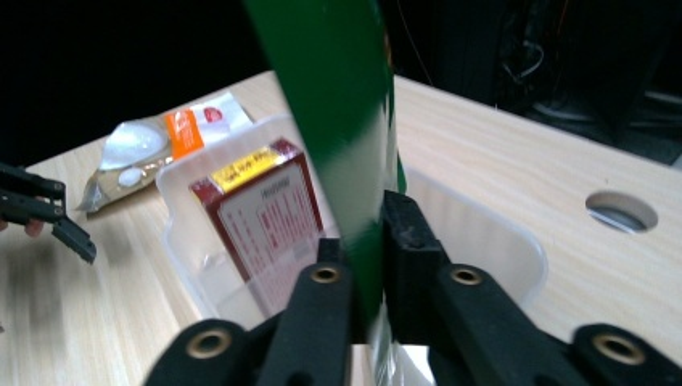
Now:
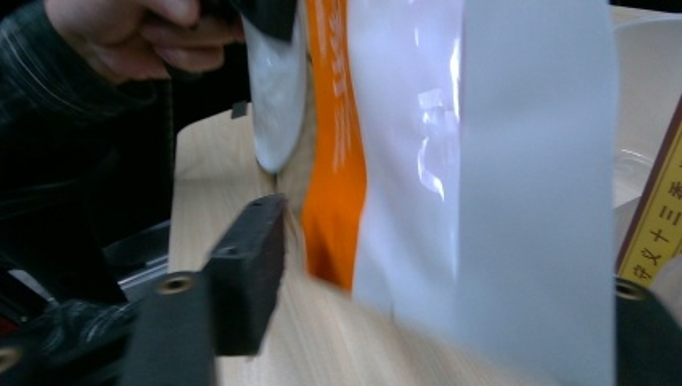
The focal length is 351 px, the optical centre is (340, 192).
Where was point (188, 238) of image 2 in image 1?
out of view
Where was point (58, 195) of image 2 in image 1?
out of view
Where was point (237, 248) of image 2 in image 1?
on the gripper
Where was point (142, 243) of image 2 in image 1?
out of view
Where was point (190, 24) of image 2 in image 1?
out of view
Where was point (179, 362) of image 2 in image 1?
on the gripper
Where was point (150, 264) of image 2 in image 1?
out of view
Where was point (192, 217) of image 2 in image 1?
out of view
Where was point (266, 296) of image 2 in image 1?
on the gripper
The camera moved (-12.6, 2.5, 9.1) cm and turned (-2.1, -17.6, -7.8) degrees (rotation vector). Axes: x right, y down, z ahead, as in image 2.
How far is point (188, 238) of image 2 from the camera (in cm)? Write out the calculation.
Match in image 1: out of view, so can't triangulate
Depth ~ 29.1 cm
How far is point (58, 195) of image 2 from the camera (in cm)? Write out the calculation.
Match in image 1: out of view, so can't triangulate
Depth ~ 30.4 cm
